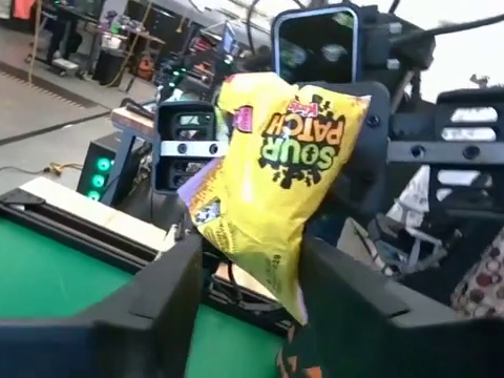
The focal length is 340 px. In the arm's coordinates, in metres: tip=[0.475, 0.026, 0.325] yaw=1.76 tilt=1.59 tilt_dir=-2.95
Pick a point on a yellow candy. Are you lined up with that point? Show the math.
Yellow candy: pixel (288, 158)
Spot straight below the gripper: (253, 251)
Offset right in the picture ≈ -0.003 m
Offset up in the picture ≈ 0.000 m
Picture right, in the arm's axes = (cos(yaw), sin(yaw)) = (cos(1.76), sin(1.76)) = (-0.188, 0.982)
Picture up, in the arm's axes = (-sin(yaw), cos(yaw)) = (-0.982, -0.188)
Move = offset right * picture right + offset up * picture up = -0.003 * (-0.188, 0.982) + 0.000 * (-0.982, -0.188) = (0.001, -0.003) m
Target = tip + move = (0.475, 0.026) + (0.001, -0.003) = (0.476, 0.023) m
Length of the move = sqrt(0.001^2 + (-0.003)^2) = 0.003 m
Lined up (within 0.02 m)? 0.003 < 0.02, so yes
